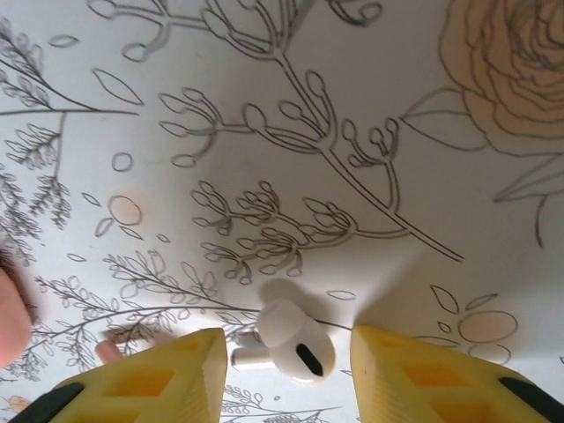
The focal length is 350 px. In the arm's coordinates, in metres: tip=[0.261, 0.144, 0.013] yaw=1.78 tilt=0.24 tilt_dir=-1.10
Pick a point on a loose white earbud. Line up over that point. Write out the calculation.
Loose white earbud: pixel (295, 339)
Going straight down, the gripper lands at: (288, 342)
Offset right in the image: about 0.003 m
Offset up in the image: about 0.008 m
Image right, in the arm's axes = (cos(yaw), sin(yaw)) = (cos(1.78), sin(1.78)) = (-0.208, 0.978)
Image up, in the arm's axes = (-sin(yaw), cos(yaw)) = (-0.978, -0.208)
Move = offset right * image right + offset up * image up = 0.003 * (-0.208, 0.978) + 0.008 * (-0.978, -0.208) = (-0.008, 0.001) m
Goal = tip + move = (0.261, 0.144) + (-0.008, 0.001) = (0.253, 0.145) m
Distance to move = sqrt((-0.008)^2 + 0.001^2) = 0.008 m
Lined up before the move (within 0.02 m)? 0.008 < 0.02, so yes
